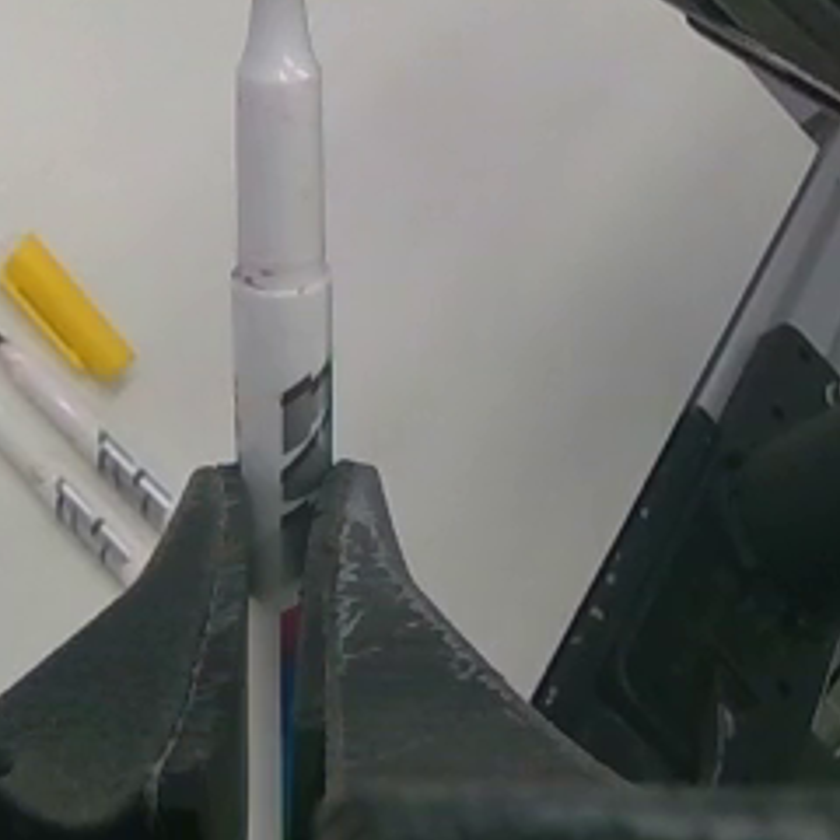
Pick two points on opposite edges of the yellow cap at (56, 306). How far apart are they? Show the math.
Actual size ≈ 4.0 cm
Edge pixels: (11, 253), (116, 375)
Size in pixels = √((116 − 11)² + (375 − 253)²) = 161 px
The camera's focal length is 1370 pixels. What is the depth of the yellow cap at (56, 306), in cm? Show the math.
Distance = focal length × actual size / size in pixels = 1370 × 4.0 / 161 = 34.0 cm
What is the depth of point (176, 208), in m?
0.385
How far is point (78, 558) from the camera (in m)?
0.315
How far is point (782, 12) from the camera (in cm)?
13.1
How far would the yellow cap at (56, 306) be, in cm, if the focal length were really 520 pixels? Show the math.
Distance = focal length × actual size / size in pixels = 520 × 4.0 / 161 = 12.9 cm
